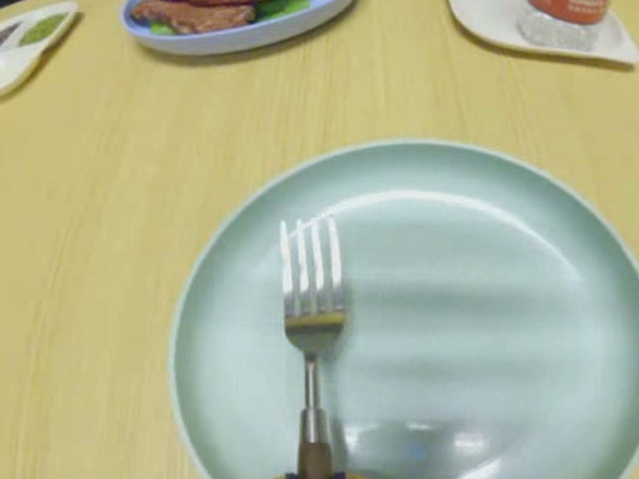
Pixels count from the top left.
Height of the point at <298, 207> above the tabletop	0.7 in.
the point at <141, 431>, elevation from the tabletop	0.0 in.
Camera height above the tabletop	8.1 in.
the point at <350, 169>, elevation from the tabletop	0.9 in.
